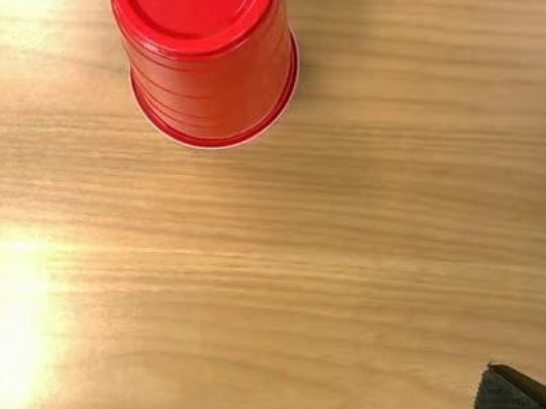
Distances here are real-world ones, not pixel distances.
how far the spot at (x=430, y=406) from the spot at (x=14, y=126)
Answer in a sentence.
The distance of the spot at (x=430, y=406) from the spot at (x=14, y=126) is about 29 centimetres.
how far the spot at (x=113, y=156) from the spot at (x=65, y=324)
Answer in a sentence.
The distance of the spot at (x=113, y=156) from the spot at (x=65, y=324) is about 10 centimetres.
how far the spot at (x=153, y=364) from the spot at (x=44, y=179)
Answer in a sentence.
The distance of the spot at (x=153, y=364) from the spot at (x=44, y=179) is about 12 centimetres.
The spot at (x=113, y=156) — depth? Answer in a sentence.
From the lens, the spot at (x=113, y=156) is about 30 centimetres away.
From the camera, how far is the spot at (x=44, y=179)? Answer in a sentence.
In this image, the depth of the spot at (x=44, y=179) is roughly 30 centimetres.
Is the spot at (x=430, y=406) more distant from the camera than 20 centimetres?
yes
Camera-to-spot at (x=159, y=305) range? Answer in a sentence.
The estimated depth of the spot at (x=159, y=305) from the camera is 29 centimetres.
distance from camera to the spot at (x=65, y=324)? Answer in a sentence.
Relative to the camera, the spot at (x=65, y=324) sits at a depth of 29 centimetres.
